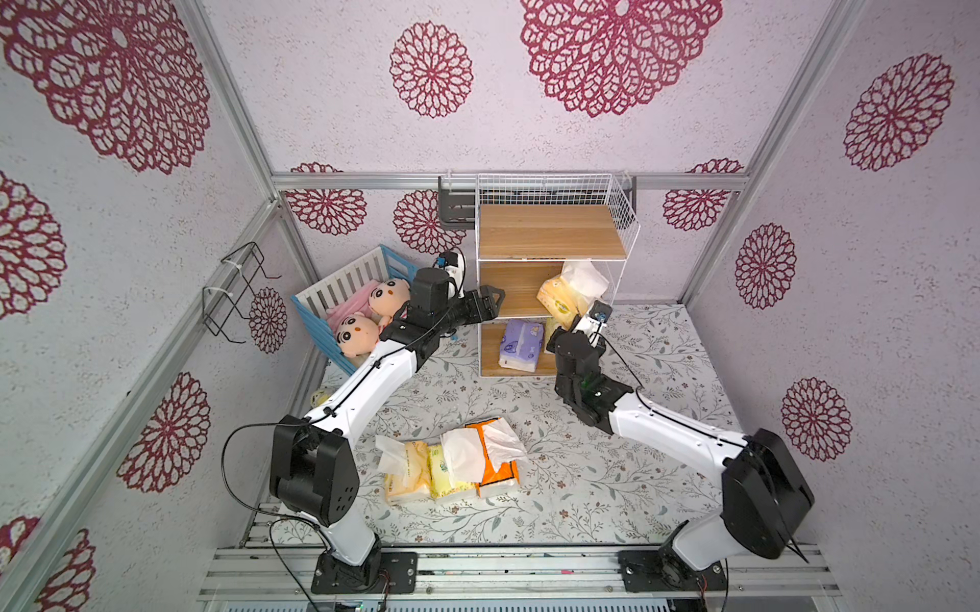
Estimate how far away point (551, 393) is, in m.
1.029
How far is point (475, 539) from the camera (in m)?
0.800
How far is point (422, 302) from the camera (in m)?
0.628
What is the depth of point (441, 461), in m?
0.841
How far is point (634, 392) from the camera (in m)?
0.605
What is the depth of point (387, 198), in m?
1.006
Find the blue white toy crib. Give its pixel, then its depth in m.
(315, 301), 1.006 m
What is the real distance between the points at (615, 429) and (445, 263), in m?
0.420
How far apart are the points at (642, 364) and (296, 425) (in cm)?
92.3
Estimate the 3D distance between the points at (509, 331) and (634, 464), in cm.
47.2
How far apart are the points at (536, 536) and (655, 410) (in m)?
0.422
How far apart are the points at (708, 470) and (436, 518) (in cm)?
56.5
